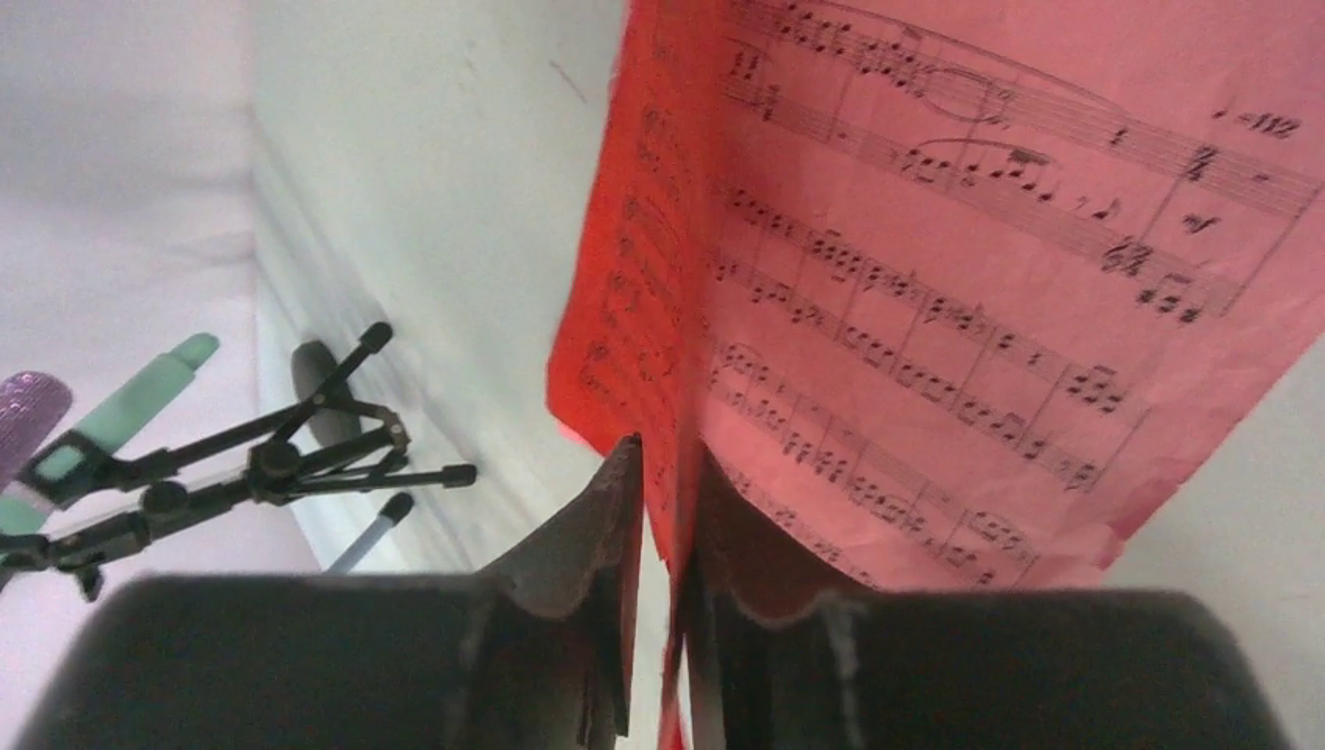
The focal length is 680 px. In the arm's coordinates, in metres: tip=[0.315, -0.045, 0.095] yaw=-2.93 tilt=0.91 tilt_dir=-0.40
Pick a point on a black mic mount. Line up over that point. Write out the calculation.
Black mic mount: at (283, 475)
Spot straight below the gripper: (860, 354)
Offset right in the picture ≈ -0.315 m
Offset up in the picture ≈ -0.147 m
Picture right, in the arm's axes = (cos(yaw), sin(yaw)) = (cos(-2.93), sin(-2.93)) = (-0.978, -0.210)
Picture up, in the arm's axes = (-sin(yaw), cos(yaw)) = (0.210, -0.978)
Move = offset right · picture right + offset up · picture up = -0.315 · (-0.978, -0.210) + (-0.147) · (0.210, -0.978) = (0.277, 0.210) m
New position = tip + move = (0.315, -0.045) + (0.277, 0.210) = (0.592, 0.165) m
Distance to move = √(0.277² + 0.210²) = 0.348 m
Lined up already (within 0.02 m)? 0.348 ≥ 0.02, so no
